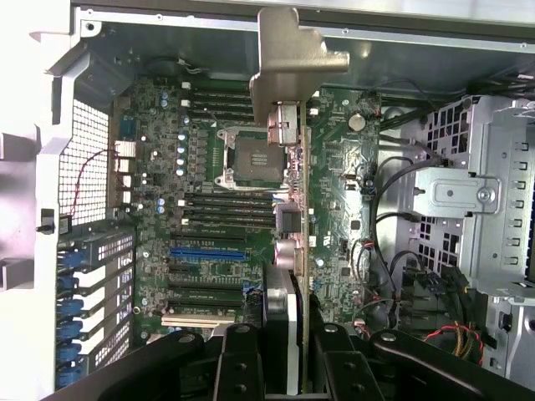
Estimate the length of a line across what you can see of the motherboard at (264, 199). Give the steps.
Real size ≈ 29.0 cm
Endpoints: (130, 211), (374, 190)
Size in pixels = √((374 - 130)² + (211 - 190)²) = 245 px
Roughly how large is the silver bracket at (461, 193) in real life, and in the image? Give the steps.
Real size ≈ 8.4 cm
Endpoints: (415, 190), (498, 196)
Size in pixels = √((498 - 415)² + (196 - 190)²) = 83 px
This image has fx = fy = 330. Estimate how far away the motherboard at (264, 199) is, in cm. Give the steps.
Depth = focal length × real size / size in pixels = 330 × 29.0 / 245 = 39.1 cm
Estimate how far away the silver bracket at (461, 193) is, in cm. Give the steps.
Depth = focal length × real size / size in pixels = 330 × 8.4 / 83 = 33.4 cm
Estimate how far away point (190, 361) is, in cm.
9.5
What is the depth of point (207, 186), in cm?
39.3
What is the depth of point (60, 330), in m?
0.27
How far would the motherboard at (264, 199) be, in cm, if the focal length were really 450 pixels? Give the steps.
Depth = focal length × real size / size in pixels = 450 × 29.0 / 245 = 53.3 cm
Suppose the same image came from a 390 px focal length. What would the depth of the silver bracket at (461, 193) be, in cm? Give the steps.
Depth = focal length × real size / size in pixels = 390 × 8.4 / 83 = 39.5 cm
